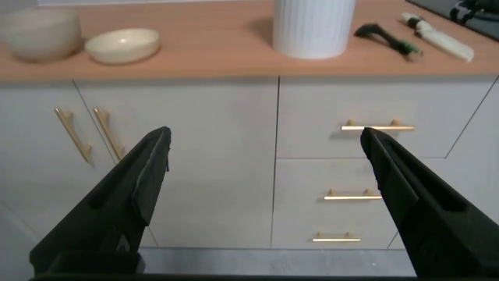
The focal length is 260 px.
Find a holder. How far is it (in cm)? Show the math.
Position in the image: (313, 26)
Endpoints: (273, 29), (349, 29)
Size in the image = 349 - 273 = 76 px
Actual size ≈ 13.1 cm
Depth = focal length * actual size / size in the image = 260 * 13.1 / 76 = 44.8 cm
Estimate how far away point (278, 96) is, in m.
0.475
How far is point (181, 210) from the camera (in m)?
0.731
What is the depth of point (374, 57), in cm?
45.0
